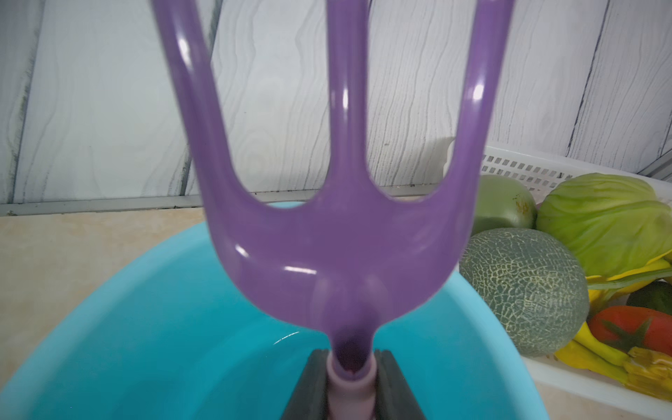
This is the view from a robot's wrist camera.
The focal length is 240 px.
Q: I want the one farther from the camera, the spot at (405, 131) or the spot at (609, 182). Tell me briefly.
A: The spot at (405, 131).
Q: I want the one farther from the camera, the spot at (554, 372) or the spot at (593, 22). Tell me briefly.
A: The spot at (593, 22).
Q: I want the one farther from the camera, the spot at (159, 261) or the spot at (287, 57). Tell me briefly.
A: The spot at (287, 57).
